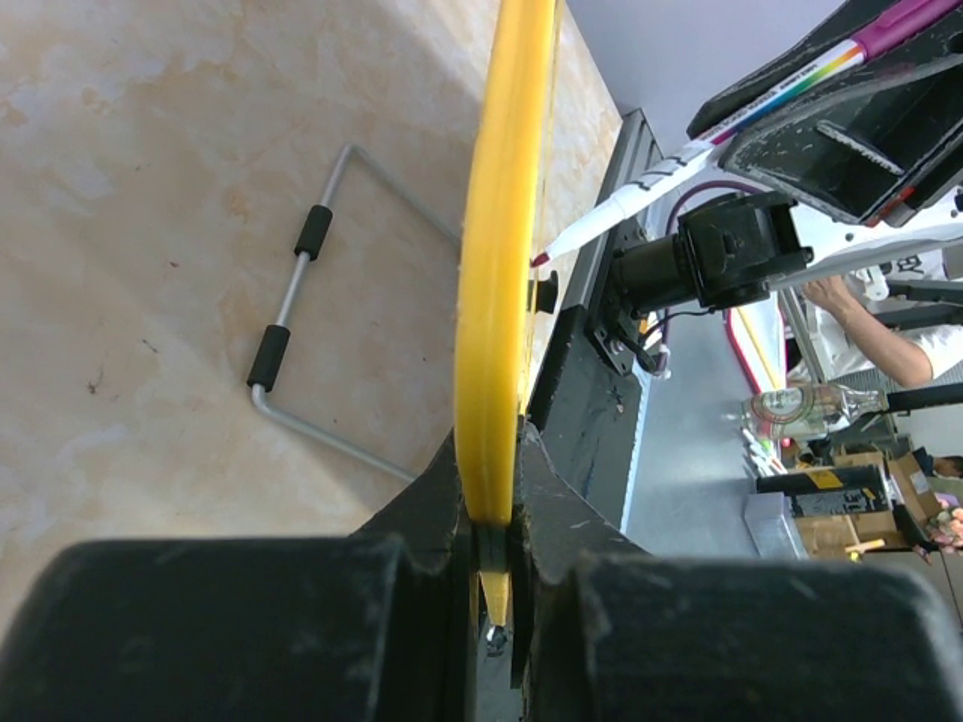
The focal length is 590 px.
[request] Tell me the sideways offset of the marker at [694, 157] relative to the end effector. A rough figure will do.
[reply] Roughly 66 mm to the right.
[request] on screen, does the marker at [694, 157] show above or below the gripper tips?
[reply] The marker at [694, 157] appears above the gripper tips in the image.
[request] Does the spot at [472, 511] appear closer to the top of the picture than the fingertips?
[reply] Nope.
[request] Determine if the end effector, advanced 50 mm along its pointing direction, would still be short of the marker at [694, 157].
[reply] Yep.
